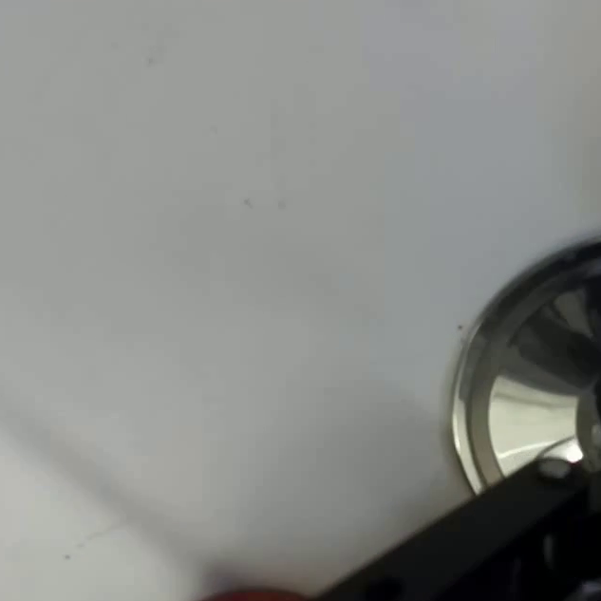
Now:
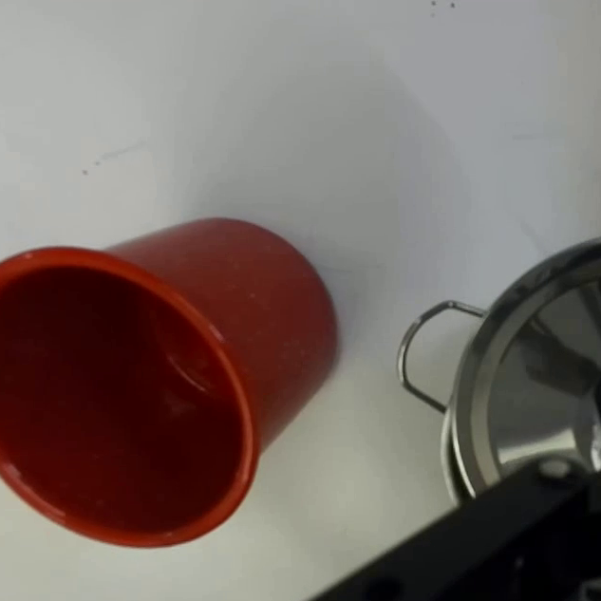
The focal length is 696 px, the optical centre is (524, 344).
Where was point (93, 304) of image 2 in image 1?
out of view
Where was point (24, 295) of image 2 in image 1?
out of view
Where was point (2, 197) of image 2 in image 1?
out of view
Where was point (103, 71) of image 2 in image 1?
[70, 448]
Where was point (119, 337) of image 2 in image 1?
out of view
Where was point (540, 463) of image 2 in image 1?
on the gripper
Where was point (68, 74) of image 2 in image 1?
[31, 456]
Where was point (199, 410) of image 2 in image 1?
out of view
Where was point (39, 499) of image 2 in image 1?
out of view
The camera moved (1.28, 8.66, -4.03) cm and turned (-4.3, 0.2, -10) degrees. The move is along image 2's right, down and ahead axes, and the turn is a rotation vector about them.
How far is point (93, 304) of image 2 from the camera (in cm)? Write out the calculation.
Same point in image 1: out of view, so can't triangulate
Depth by eye ≈ 24.0 cm
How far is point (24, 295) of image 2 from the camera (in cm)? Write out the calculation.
Same point in image 1: out of view, so can't triangulate
Depth by eye ≈ 19.8 cm
